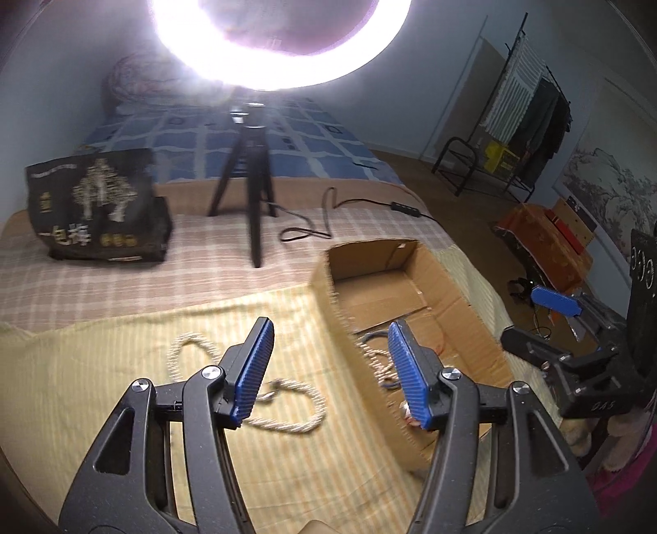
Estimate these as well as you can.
> Where in the image do you see any box, and how far from the camera (in metres)?
column 460, row 296, 0.30 m
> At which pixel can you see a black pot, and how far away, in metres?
Not in view
> Locate a black tripod and estimate the distance from the camera (metres).
column 253, row 181, 0.28 m
> From the spot at pixel column 453, row 339, how far is the spot at pixel column 203, row 87 in metres? A rough figure will do.
1.07 m
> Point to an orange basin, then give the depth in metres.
Not found
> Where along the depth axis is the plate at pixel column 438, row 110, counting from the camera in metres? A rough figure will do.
Can't see any plate
